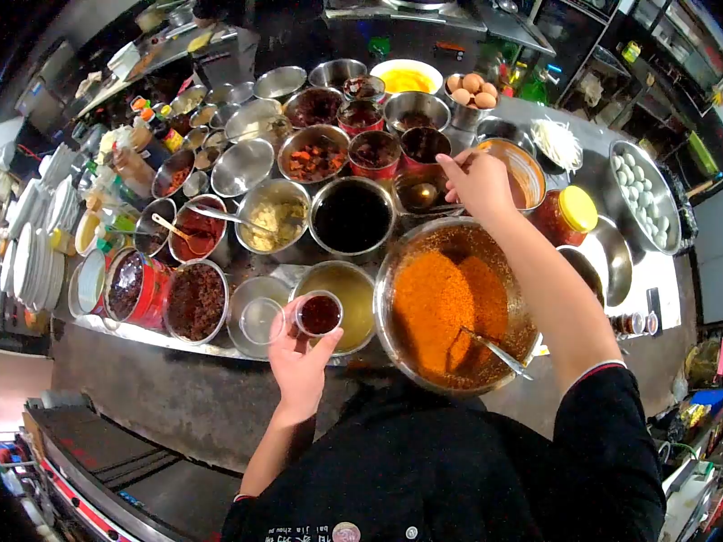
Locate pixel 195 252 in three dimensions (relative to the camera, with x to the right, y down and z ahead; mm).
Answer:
(-377, -42, 549)

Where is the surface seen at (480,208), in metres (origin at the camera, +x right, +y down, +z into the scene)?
(0.140, -0.075, 0.304)

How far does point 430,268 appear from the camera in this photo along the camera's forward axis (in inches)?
20.75

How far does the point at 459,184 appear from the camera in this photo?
0.325 meters

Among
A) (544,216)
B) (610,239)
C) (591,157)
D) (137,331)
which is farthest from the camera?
(591,157)

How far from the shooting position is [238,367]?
1328 millimetres

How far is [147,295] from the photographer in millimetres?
437

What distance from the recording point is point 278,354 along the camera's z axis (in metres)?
0.309

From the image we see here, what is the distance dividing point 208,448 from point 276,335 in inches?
64.94

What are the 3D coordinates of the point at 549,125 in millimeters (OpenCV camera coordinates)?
(544, -433, 592)

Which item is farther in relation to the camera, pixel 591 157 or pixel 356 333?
pixel 591 157

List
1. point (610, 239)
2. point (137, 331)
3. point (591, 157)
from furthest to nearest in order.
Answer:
point (591, 157), point (137, 331), point (610, 239)

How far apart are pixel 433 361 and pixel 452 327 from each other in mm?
75

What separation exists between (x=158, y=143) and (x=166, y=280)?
16.50 inches

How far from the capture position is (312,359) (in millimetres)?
308

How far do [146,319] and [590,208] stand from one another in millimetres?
926

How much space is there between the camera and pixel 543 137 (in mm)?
589

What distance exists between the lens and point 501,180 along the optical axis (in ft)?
0.963

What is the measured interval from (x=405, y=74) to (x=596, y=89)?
6.299 feet

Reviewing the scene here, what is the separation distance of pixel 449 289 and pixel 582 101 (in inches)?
93.33

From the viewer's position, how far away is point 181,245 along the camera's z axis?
53.7 cm

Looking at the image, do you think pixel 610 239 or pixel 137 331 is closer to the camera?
pixel 610 239
